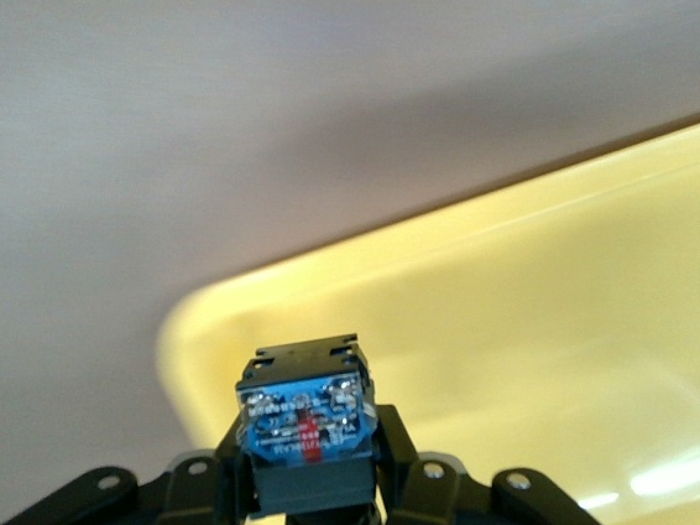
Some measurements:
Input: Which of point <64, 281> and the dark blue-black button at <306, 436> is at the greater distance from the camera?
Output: point <64, 281>
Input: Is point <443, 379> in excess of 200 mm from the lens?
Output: yes
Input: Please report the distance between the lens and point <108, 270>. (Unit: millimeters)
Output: around 214 mm
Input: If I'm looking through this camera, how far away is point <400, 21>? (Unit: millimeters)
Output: around 187 mm
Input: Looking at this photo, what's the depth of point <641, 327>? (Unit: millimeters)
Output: around 234 mm
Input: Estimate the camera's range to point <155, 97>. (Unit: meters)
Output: around 0.192 m
